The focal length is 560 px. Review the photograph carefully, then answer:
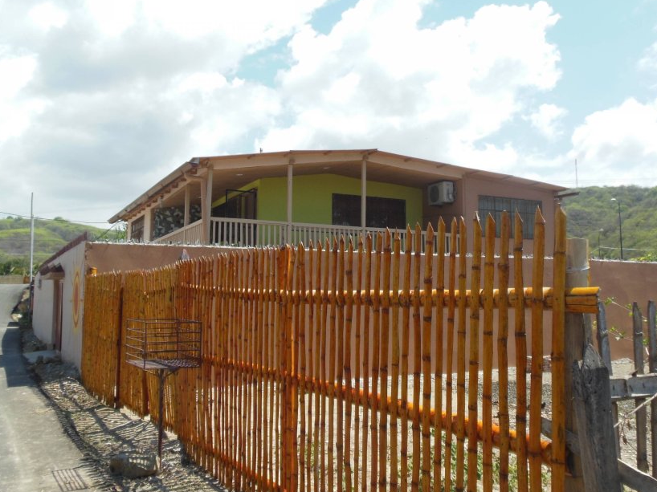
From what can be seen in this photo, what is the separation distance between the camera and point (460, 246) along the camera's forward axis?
271 cm

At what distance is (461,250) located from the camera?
2.71m

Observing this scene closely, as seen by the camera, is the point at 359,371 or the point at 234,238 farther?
the point at 234,238

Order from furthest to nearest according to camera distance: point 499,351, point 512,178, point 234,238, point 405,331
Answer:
point 512,178
point 234,238
point 405,331
point 499,351

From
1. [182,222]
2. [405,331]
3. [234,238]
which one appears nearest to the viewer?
[405,331]

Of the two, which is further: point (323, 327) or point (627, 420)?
point (323, 327)

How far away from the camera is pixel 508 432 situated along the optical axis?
2.51 meters

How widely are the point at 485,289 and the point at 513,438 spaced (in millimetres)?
677

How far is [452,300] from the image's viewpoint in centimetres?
280

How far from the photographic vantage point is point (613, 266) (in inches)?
524

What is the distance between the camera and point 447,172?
57.7 ft

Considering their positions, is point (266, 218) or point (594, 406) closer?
point (594, 406)

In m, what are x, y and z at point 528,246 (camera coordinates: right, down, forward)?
(6.35, 0.02, 17.56)

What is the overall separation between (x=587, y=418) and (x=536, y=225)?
80 centimetres

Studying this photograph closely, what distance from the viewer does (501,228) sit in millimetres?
2714

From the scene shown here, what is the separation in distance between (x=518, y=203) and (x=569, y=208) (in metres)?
36.1

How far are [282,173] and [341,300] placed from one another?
13546 millimetres

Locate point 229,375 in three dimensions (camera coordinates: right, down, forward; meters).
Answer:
(-0.93, 1.21, 5.24)

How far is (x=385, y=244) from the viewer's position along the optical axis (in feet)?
11.2

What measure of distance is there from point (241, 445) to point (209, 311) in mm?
1397

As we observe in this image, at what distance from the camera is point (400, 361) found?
339 cm

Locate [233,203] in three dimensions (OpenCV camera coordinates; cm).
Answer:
(-334, -150, 1961)

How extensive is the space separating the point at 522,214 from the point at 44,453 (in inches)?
655
